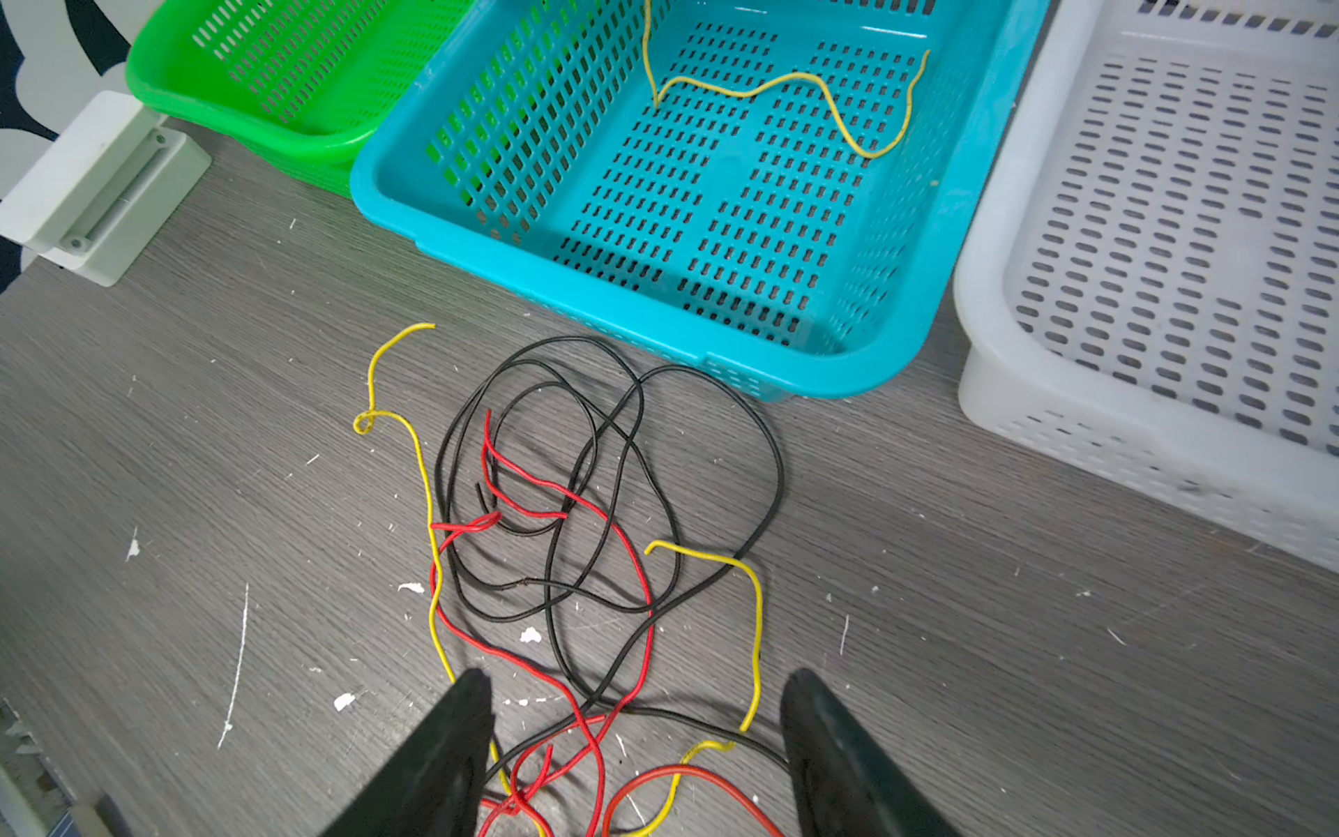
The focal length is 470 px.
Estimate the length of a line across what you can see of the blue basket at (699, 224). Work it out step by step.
True span ≈ 25.4 cm
Edges: (354, 199), (977, 199)
Span in the image = 977 - 354 = 623 px
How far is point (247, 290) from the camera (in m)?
0.361
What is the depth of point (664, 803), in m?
0.206
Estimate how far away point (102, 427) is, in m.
0.341
